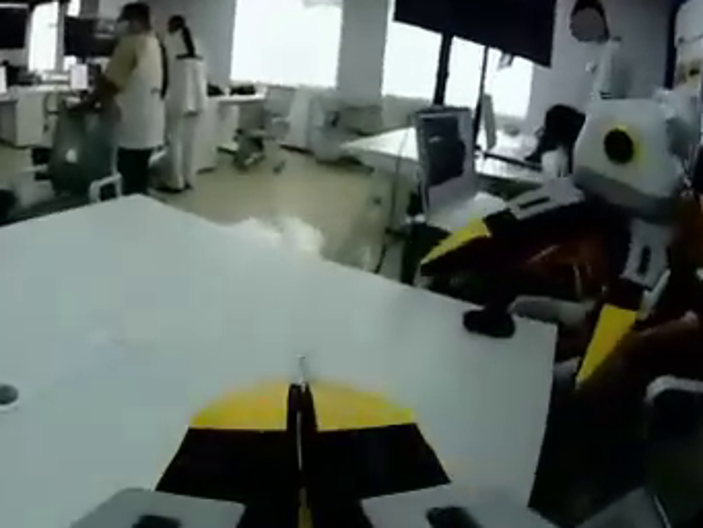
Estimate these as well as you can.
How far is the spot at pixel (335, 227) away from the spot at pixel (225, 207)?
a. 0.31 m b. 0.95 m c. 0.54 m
b
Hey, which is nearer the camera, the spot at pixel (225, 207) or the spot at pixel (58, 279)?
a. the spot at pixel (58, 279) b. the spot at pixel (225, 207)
a
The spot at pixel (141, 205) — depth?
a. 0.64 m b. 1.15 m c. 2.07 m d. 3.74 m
b
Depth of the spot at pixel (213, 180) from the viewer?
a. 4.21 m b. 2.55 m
a
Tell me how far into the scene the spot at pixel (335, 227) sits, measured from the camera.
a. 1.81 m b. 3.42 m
b
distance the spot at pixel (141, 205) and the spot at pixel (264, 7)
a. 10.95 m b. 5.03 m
b
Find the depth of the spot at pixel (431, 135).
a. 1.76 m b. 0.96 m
b
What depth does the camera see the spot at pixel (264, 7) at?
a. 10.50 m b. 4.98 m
b
